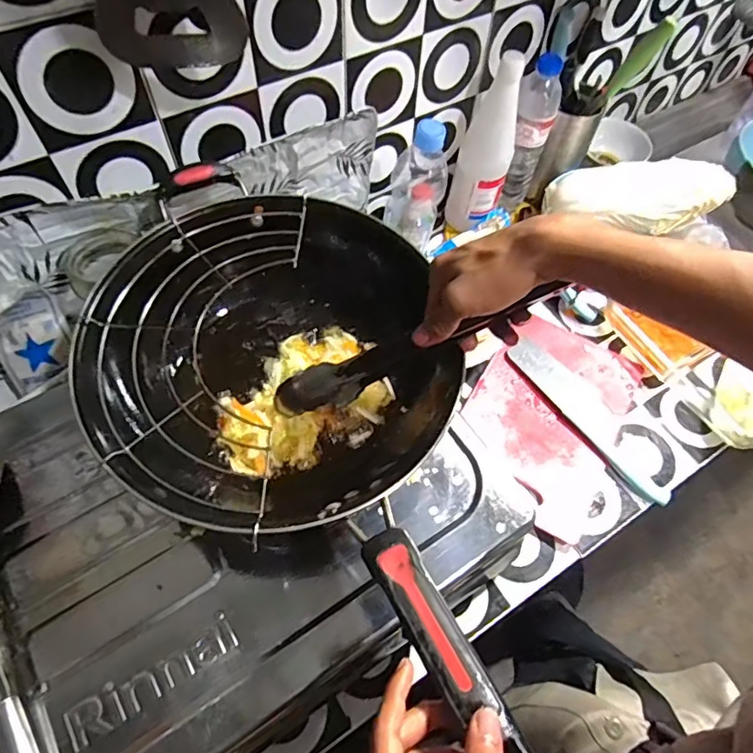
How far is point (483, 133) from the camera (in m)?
0.668
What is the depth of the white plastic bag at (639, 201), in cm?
70.1
